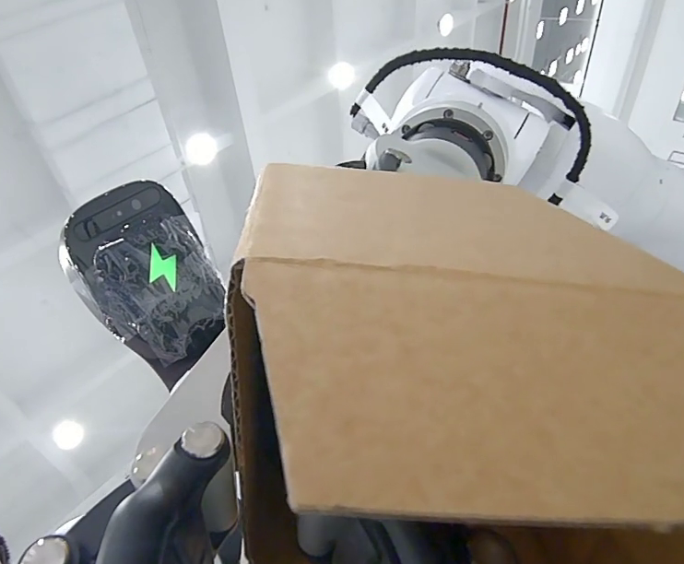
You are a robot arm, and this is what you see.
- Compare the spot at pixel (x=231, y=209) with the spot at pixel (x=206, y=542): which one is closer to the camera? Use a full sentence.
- Comparing the spot at pixel (x=231, y=209) and the spot at pixel (x=206, y=542), the smaller distance from the camera belongs to the spot at pixel (x=206, y=542).
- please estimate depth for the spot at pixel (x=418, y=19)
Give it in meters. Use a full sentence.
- From the viewpoint of this photo, the spot at pixel (x=418, y=19) is 5.27 meters away.
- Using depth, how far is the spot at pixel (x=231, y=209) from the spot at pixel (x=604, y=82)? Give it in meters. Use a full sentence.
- distance from the spot at pixel (x=231, y=209) to the spot at pixel (x=604, y=82) is roughly 4.85 meters
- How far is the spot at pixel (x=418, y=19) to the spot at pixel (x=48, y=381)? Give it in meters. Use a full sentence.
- The Euclidean distance from the spot at pixel (x=418, y=19) to the spot at pixel (x=48, y=381) measures 5.59 meters.
